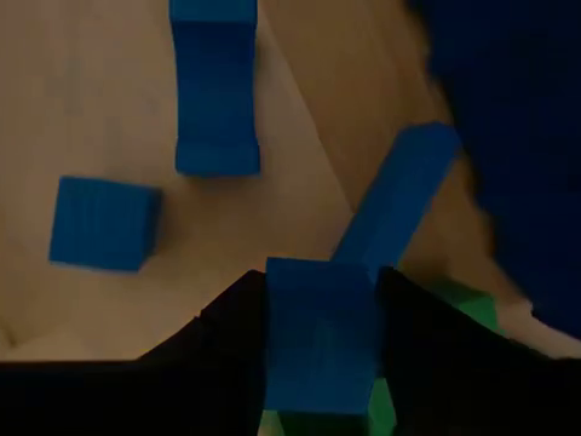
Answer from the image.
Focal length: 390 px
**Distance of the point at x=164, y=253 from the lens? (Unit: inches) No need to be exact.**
6 in

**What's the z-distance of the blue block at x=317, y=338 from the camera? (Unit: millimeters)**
87 mm

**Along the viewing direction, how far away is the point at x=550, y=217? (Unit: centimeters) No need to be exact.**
15 cm

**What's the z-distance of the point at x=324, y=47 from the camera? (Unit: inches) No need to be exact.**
7 in

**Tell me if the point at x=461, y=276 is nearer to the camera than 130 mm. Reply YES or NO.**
NO

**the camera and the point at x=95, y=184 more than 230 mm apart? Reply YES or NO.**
NO

